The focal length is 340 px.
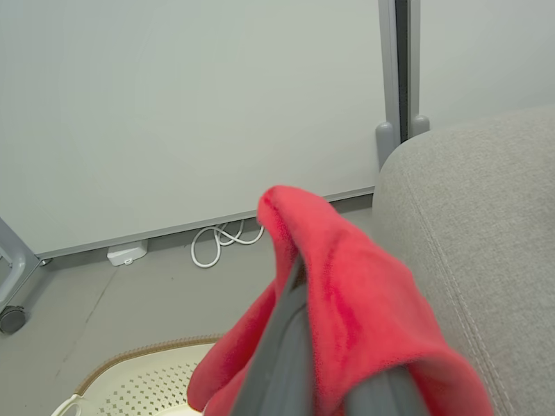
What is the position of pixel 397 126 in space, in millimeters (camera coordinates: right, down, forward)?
(263, -180, 723)

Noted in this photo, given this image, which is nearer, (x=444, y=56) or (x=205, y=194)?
(x=444, y=56)

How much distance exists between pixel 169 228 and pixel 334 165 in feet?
1.450

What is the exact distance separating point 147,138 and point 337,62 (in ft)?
1.369

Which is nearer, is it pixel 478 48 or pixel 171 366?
pixel 171 366

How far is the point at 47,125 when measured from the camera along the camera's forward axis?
743mm

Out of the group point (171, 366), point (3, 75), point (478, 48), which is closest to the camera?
point (171, 366)

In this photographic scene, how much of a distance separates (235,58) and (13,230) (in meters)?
0.703

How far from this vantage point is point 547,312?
19.1 centimetres

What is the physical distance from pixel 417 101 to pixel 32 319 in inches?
39.94

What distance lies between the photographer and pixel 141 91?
69.6cm

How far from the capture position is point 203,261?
87.7 cm

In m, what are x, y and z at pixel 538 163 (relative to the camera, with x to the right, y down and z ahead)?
(0.252, -0.044, 0.294)

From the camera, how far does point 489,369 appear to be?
0.194 metres

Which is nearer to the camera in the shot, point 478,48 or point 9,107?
point 478,48

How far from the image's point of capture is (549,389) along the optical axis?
0.164 m

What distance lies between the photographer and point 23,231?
0.911m

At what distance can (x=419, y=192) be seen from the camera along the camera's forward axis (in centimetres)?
34.8

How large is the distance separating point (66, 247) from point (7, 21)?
1.722 ft

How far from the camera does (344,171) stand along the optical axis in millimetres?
790

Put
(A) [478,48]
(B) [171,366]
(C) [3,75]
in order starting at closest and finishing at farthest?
(B) [171,366], (A) [478,48], (C) [3,75]

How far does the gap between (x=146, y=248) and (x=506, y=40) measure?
0.980m

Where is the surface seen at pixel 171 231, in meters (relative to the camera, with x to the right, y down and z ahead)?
(-0.261, 0.060, 0.899)
